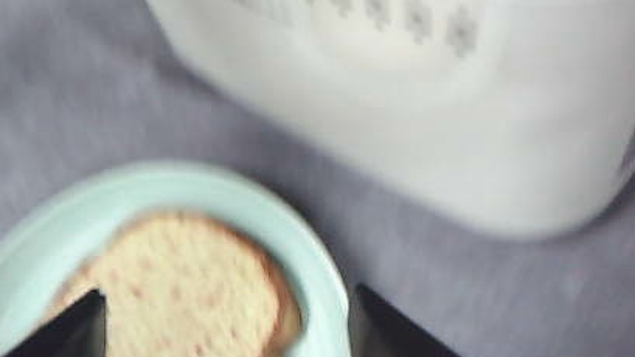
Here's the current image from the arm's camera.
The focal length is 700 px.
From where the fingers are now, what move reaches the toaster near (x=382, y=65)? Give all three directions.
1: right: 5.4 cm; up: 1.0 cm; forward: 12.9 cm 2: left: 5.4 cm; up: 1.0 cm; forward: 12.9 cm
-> 1
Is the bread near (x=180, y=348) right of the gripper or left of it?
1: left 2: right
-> 1
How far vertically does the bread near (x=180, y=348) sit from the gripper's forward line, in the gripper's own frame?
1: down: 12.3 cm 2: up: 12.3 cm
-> 1
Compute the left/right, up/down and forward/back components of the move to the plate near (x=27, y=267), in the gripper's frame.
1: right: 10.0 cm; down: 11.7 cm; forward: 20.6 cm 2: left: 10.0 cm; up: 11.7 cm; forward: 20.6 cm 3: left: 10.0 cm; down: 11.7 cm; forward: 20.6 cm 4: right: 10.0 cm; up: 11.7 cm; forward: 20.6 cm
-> 3
